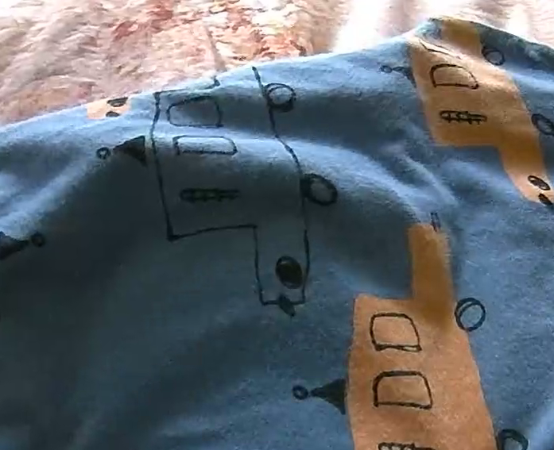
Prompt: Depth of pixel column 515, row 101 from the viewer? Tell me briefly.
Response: Pixel column 515, row 101 is at a depth of 21.4 centimeters.

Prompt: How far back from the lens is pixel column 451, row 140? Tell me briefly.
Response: Pixel column 451, row 140 sits 20.0 centimeters from the camera.

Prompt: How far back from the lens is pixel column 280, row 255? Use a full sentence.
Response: From where the picture was taken, pixel column 280, row 255 is about 16.7 centimeters away.

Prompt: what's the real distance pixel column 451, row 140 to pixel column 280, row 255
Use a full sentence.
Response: From pixel column 451, row 140 to pixel column 280, row 255 it is 7.9 centimeters.

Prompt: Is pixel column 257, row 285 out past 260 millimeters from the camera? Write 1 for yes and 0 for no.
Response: 0

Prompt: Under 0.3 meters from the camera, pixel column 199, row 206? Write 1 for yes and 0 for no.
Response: 1

